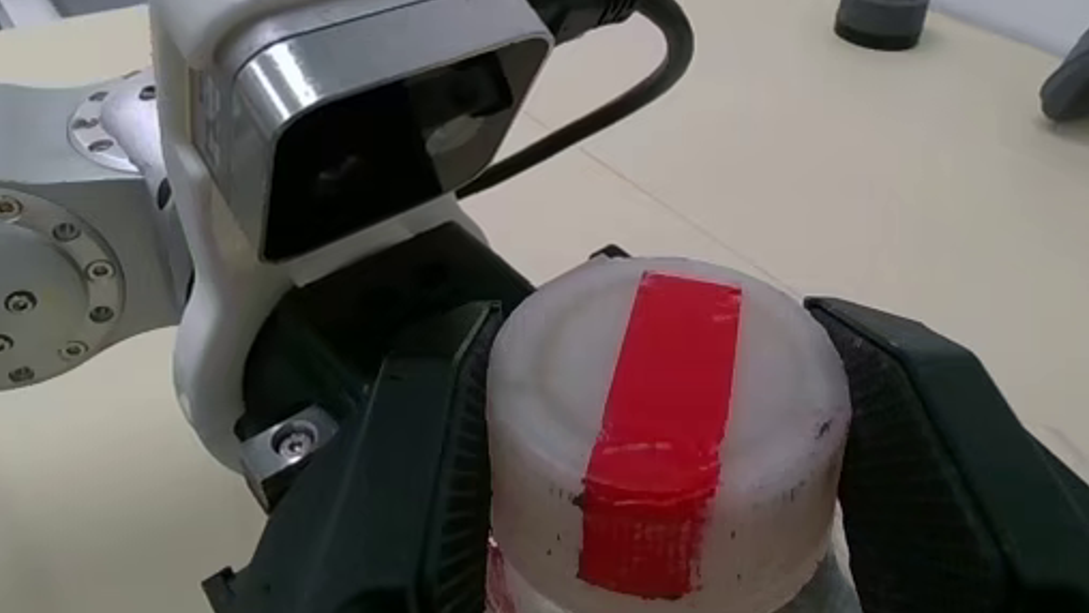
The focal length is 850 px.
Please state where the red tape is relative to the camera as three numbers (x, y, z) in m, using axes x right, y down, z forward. (0.008, 0.020, 0.076)
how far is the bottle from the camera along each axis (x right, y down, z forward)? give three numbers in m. (0.010, 0.033, 0.079)
